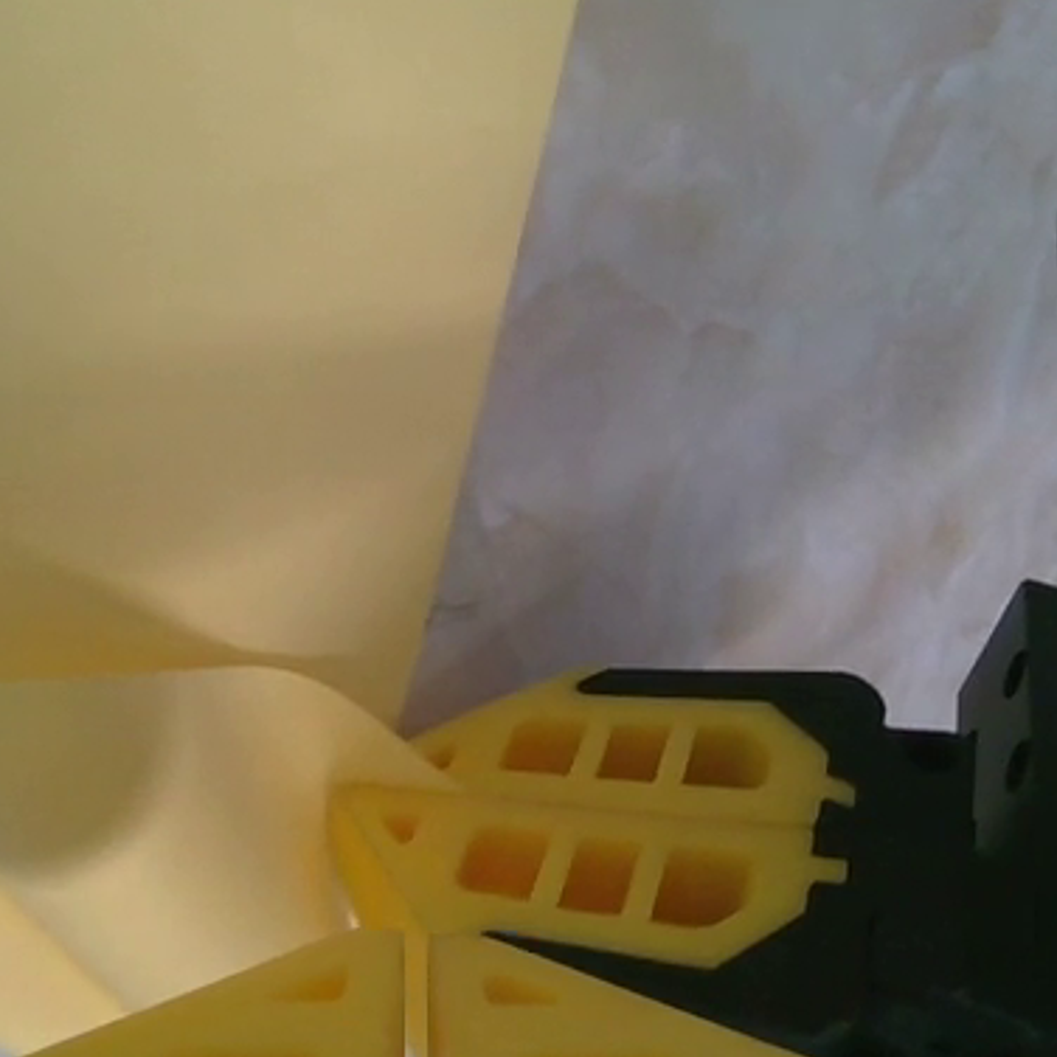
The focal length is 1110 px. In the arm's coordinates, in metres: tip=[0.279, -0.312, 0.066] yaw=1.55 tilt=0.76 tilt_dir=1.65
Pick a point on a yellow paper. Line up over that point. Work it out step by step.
Yellow paper: pixel (23, 262)
Going straight down, the gripper lands at: (124, 761)
Gap right in the picture ≈ -0.004 m
Gap up in the picture ≈ 0.055 m
Picture right, in the arm's axes = (cos(yaw), sin(yaw)) = (cos(1.55), sin(1.55)) = (0.021, 1.000)
Picture up, in the arm's axes = (-sin(yaw), cos(yaw)) = (-1.000, 0.021)
Move = gap right · picture right + gap up · picture up = -0.004 · (0.021, 1.000) + 0.055 · (-1.000, 0.021) = (-0.055, -0.003) m
Target = tip + move = (0.279, -0.312) + (-0.055, -0.003) = (0.224, -0.315) m
Distance to move = √((-0.055)² + (-0.003)²) = 0.055 m
Already lined up (within 0.02 m)? 0.055 ≥ 0.02, so no
